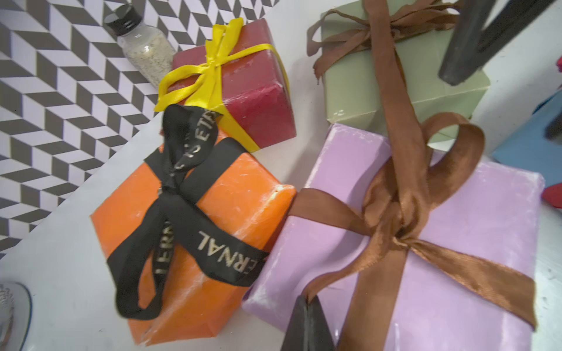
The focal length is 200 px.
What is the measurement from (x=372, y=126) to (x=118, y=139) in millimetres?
418

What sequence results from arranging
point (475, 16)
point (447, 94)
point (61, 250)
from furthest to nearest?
point (61, 250)
point (447, 94)
point (475, 16)

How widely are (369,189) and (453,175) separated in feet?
0.15

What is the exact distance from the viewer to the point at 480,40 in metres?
0.08

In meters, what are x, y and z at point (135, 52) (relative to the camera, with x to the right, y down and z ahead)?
(-0.218, -0.169, 0.275)

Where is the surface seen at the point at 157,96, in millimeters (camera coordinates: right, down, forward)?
(-245, -146, 360)

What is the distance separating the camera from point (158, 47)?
11.16 inches

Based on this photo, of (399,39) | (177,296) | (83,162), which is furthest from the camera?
(83,162)

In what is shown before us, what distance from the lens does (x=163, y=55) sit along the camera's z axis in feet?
0.96

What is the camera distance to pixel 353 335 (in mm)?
99

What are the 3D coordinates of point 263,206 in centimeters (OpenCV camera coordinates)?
(-1.9, 1.6, 13.5)

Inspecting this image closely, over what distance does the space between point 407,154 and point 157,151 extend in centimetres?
19.8

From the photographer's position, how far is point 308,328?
0.07 meters

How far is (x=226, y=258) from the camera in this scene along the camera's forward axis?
128 millimetres

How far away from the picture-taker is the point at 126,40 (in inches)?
10.56

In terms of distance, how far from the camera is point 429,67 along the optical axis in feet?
0.57

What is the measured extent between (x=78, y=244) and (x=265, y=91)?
33.7 centimetres

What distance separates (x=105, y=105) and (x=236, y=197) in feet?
1.11

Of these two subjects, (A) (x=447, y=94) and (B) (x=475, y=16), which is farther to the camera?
(A) (x=447, y=94)

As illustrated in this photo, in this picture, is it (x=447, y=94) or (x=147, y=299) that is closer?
(x=147, y=299)

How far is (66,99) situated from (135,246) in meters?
0.31

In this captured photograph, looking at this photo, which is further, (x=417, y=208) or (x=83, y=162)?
(x=83, y=162)

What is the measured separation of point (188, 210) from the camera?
13.3 cm
